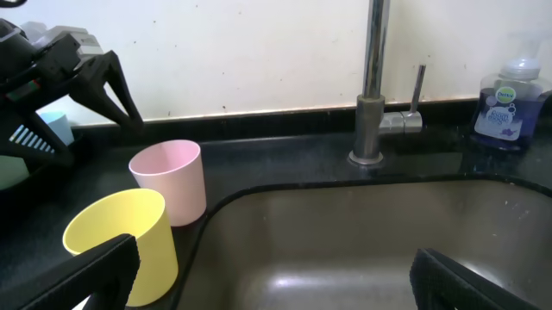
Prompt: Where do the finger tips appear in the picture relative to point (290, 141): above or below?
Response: Below.

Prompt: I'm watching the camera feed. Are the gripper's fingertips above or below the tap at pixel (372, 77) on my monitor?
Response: Below.

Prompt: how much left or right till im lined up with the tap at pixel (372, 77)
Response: Right: 120 mm.

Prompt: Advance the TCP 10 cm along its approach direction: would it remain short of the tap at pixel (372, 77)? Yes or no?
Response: Yes.

